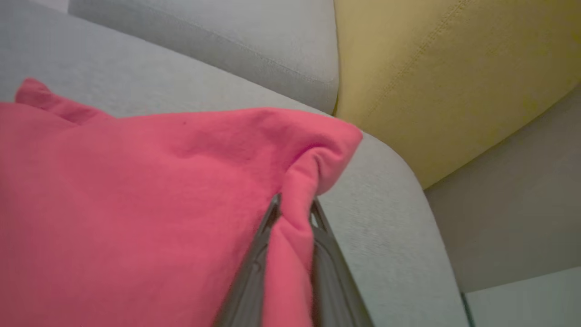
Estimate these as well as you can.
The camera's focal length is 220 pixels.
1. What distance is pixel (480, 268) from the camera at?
around 47.9 centimetres
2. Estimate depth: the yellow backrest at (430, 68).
around 35.2 centimetres
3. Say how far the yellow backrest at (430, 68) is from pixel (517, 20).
around 11.9 centimetres
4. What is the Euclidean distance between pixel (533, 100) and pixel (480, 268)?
around 35.0 centimetres
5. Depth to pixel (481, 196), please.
around 47.3 centimetres
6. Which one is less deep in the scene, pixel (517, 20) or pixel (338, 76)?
pixel (517, 20)
